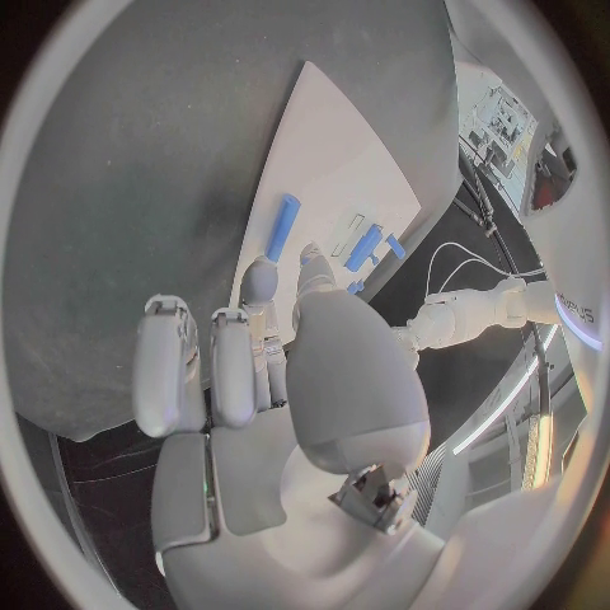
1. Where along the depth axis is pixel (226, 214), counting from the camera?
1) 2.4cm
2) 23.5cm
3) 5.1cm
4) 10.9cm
4
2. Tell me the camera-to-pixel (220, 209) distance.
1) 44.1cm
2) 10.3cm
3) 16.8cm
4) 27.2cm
2
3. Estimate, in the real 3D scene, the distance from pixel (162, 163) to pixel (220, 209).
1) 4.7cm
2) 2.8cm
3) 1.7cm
1
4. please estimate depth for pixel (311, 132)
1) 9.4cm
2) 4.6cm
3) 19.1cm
1
